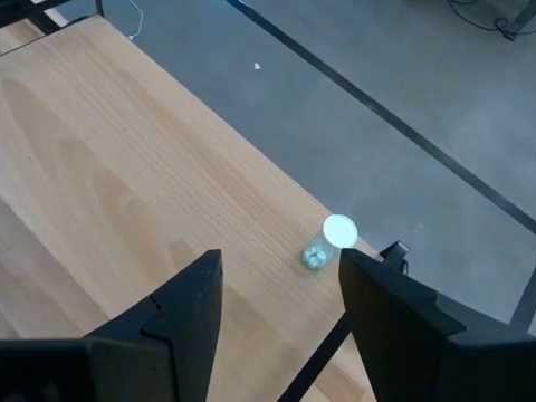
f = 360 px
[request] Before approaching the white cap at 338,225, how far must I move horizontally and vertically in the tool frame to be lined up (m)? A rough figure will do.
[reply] You'd move 0.05 metres to the right and 0.05 metres down.
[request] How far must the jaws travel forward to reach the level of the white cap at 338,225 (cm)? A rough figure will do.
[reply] 14 centimetres or so.
